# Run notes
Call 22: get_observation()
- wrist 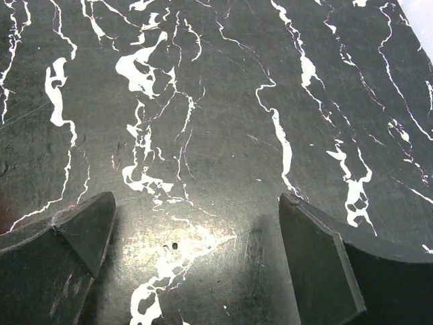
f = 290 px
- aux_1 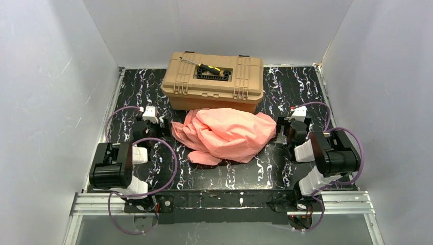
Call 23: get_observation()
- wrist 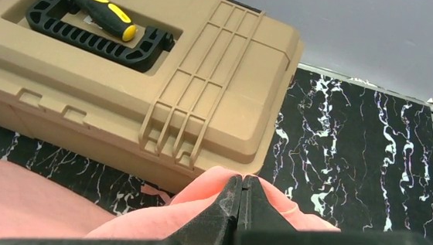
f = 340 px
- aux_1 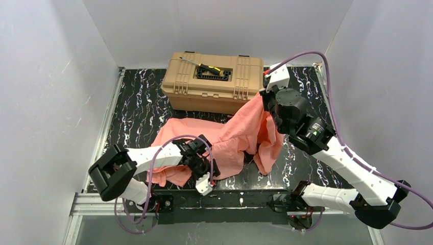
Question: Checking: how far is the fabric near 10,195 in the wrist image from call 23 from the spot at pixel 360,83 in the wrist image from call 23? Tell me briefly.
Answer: Best guess: 25.5 inches.

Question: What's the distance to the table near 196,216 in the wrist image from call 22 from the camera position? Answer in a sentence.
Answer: It's about 6.7 inches away.

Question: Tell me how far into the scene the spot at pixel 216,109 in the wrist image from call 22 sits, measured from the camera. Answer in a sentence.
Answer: It's roughly 7.8 inches from the lens.

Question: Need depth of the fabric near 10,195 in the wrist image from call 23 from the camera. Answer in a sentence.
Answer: Its depth is about 18.2 inches.

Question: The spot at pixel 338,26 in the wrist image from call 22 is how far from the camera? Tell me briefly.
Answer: About 9.7 inches from the camera.

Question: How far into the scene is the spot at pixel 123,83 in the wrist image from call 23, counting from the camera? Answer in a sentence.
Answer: It's about 13.8 inches away.

